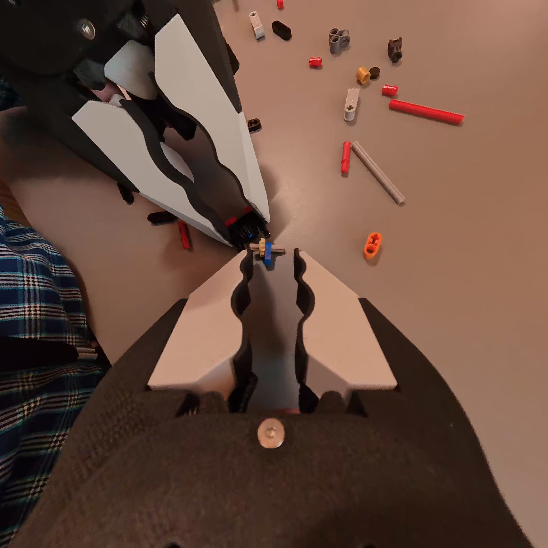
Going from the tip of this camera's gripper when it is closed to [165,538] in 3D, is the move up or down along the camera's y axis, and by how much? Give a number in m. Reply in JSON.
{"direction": "down", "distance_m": 0.057}

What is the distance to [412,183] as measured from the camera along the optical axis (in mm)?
150

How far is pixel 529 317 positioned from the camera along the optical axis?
0.121 m

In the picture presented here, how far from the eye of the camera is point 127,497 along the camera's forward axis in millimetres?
41

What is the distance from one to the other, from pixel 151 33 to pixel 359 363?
0.522 feet

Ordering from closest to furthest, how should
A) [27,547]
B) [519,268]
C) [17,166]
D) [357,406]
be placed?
[27,547] < [357,406] < [519,268] < [17,166]

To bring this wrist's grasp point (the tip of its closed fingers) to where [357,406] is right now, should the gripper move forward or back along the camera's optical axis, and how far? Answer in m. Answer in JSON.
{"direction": "back", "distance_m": 0.091}

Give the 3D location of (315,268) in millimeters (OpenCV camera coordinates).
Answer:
(20, -3, 112)

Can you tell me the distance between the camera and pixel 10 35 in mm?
90

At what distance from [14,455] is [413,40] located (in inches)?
14.11

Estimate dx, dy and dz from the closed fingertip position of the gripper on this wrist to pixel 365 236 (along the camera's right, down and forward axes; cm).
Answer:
(5.9, -0.9, -0.3)

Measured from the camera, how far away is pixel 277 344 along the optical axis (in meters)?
0.146

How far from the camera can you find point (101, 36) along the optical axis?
0.311 feet

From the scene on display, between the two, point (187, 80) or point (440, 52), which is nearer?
point (187, 80)

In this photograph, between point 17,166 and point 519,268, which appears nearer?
point 519,268

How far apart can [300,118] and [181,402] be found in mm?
203

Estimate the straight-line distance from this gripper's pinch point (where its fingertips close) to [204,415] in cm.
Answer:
11.2

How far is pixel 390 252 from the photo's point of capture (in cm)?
14.4

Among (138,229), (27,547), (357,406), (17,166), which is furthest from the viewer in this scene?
(17,166)

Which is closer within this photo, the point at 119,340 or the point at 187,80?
the point at 187,80

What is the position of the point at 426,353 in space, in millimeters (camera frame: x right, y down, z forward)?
(85, 44, 128)

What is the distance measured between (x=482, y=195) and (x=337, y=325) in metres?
0.136

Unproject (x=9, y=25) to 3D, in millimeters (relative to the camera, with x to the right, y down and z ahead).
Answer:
(-102, -96, 89)

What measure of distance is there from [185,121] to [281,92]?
102 millimetres

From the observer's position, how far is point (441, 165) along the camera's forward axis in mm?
149

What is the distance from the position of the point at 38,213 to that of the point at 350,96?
296 millimetres

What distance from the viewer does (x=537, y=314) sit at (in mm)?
120
